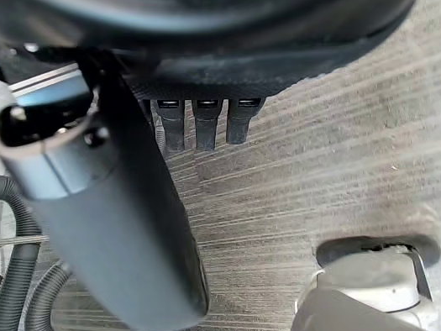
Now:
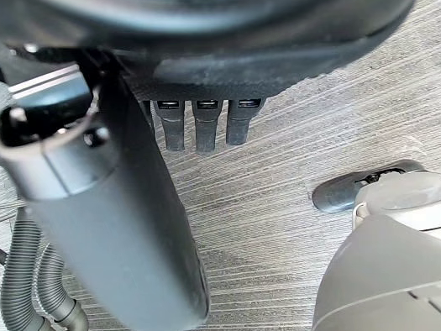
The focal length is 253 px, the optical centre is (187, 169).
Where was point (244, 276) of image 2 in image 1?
[239, 326]
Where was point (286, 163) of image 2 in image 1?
[292, 213]
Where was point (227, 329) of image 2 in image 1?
out of view
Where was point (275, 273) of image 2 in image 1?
[272, 328]
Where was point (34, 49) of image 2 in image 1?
on the gripper
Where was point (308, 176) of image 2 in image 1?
[313, 230]
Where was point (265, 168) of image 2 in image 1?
[270, 215]
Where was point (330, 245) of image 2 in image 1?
hidden
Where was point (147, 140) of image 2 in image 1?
on the gripper
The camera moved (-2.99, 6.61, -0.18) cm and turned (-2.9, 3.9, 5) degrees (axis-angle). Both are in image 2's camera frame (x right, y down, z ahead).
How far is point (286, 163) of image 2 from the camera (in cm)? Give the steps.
Same point in image 1: (292, 213)
Lens distortion: small
Without the rotation = (292, 213) rotated by (2.9, -3.9, -5) degrees = (274, 191)
Parallax in y = 191 − 163 = 28 px
Pixels from centre = 191 − 169 = 22 px
Depth = (focal length × move down − pixels from centre × move ahead) ÷ parallax = (253 × 6.61 − 22 × (-0.18)) ÷ 28 = (1672.33 − (-3.96)) ÷ 28 = 1676.29 ÷ 28 = 59.9 cm
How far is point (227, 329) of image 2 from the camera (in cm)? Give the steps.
Same point in image 1: out of view, so can't triangulate
Depth by eye ≈ 67.2 cm
